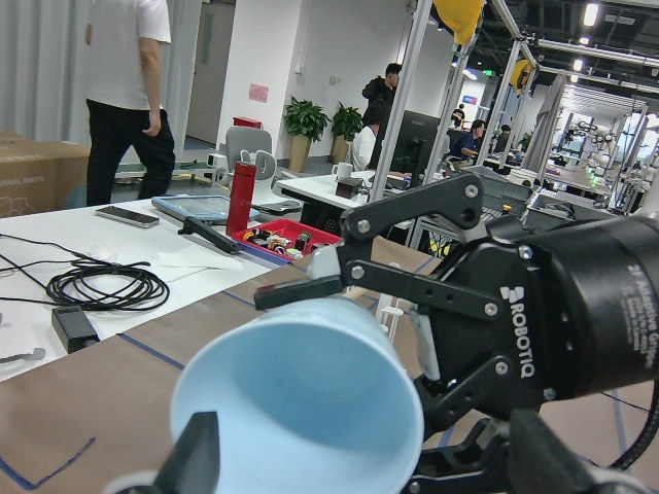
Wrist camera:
[request] How far must the jaws travel forward to reach the level of the cup at 307,386? In cm, please.
[reply] 4.9 centimetres
[request] Estimate the left/right move needed to align the gripper with the cup at 307,386. In cm, please.
[reply] Left 2.3 centimetres
